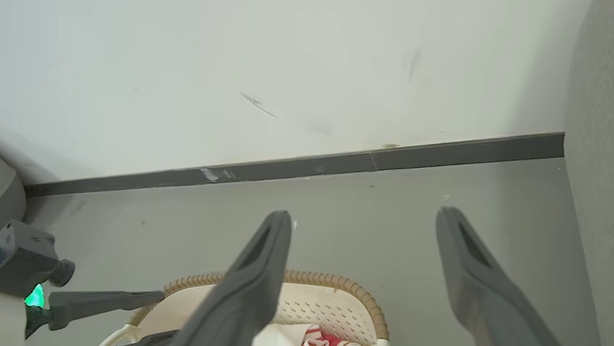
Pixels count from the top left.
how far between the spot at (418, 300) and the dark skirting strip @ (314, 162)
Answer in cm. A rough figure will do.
29 cm
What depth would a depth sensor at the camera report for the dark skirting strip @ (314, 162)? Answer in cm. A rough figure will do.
63 cm
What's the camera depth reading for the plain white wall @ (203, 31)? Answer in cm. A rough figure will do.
51 cm
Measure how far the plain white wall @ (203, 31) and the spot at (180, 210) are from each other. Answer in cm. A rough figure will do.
37 cm
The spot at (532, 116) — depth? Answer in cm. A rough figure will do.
45 cm
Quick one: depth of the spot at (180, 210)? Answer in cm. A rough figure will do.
76 cm
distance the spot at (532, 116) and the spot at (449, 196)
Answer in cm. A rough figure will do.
15 cm
